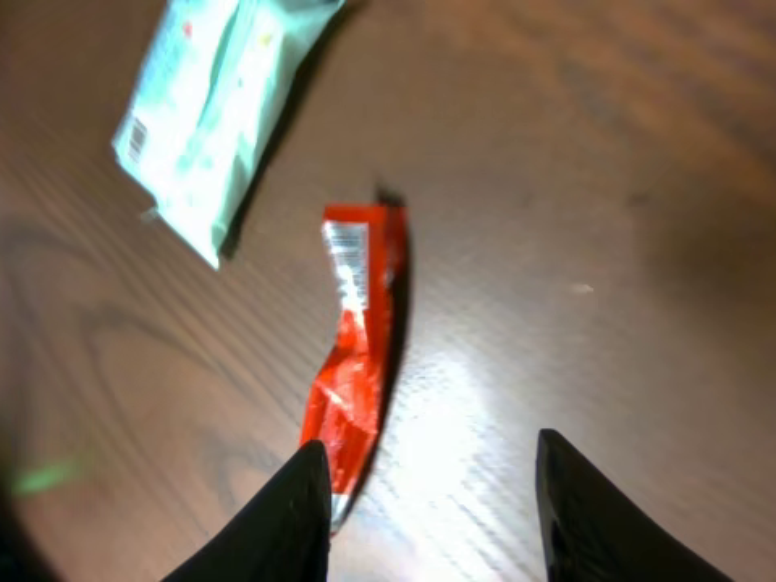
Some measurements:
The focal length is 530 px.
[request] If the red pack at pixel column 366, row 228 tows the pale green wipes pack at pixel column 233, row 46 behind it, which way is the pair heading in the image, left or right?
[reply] right
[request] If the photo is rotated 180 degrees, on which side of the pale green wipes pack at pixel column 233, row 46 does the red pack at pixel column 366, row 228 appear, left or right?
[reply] left
